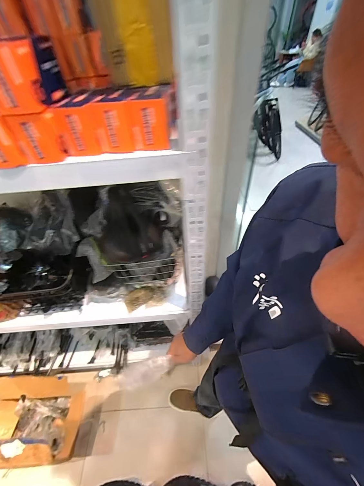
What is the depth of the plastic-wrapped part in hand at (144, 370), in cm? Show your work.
Endpoints: (116, 383), (172, 362)
Actual size ≈ 17.2 cm
Apparent size = √((172 − 116)² + (383 − 362)²) = 60 px
Focal length ≈ 210 px
Distance from the camera = focal length × actual size ÷ apparent size = 210 × 17.2 ÷ 60 = 60.2 cm
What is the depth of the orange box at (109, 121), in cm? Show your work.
Endpoints: (105, 90), (118, 153)
Actual size ≈ 11.0 cm
Apparent size = √((118 − 105)² + (153 − 90)²) = 64 px
Distance from the camera = focal length × actual size ÷ apparent size = 210 × 11.0 ÷ 64 = 36.1 cm
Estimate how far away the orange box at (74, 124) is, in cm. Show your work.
Endpoints: (71, 95), (82, 156)
Actual size ≈ 10.6 cm
Apparent size = √((82 − 71)² + (156 − 95)²) = 62 px
Distance from the camera = focal length × actual size ÷ apparent size = 210 × 10.6 ÷ 62 = 35.9 cm
